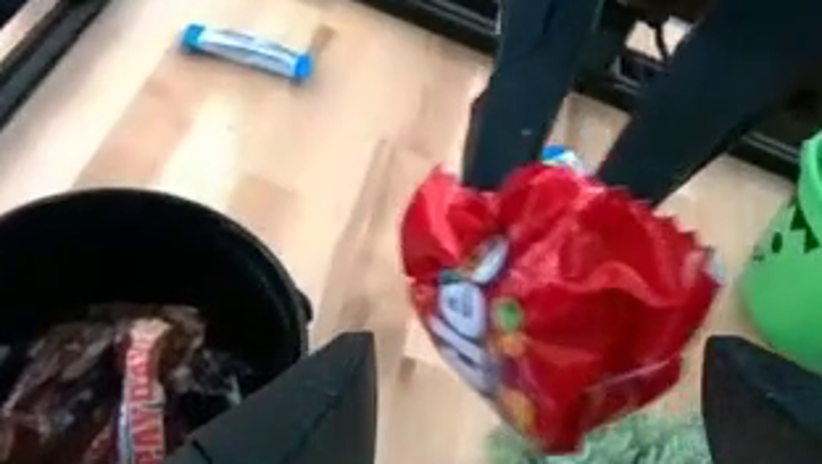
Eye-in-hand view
To centre the crinkled red candy at (x=557, y=299) in the next shot, should the wrist yaw left or right? Format: JSON

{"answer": "right"}

Would a gripper starting at the right edge of the image have more or less risk of hitting the crinkled red candy at (x=557, y=299) than one at the left edge? Format: JSON

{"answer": "more"}

